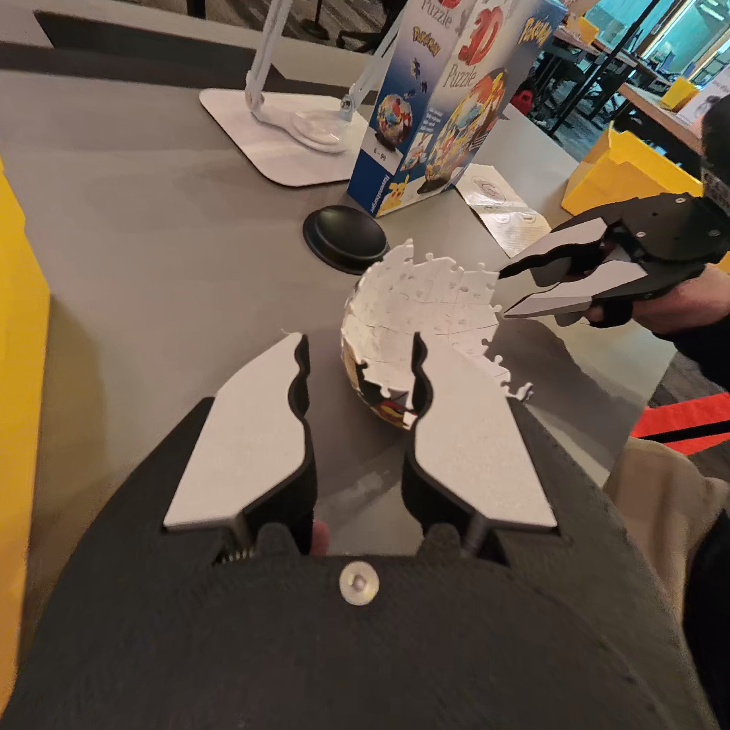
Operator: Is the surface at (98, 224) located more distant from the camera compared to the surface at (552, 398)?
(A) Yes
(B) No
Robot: B
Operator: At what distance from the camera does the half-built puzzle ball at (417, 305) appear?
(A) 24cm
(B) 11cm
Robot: A
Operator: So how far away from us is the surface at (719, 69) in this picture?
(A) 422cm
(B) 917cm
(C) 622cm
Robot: A
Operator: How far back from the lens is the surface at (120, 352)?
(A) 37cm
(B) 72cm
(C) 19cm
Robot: C
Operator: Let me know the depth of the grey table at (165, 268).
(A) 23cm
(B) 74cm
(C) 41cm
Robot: A
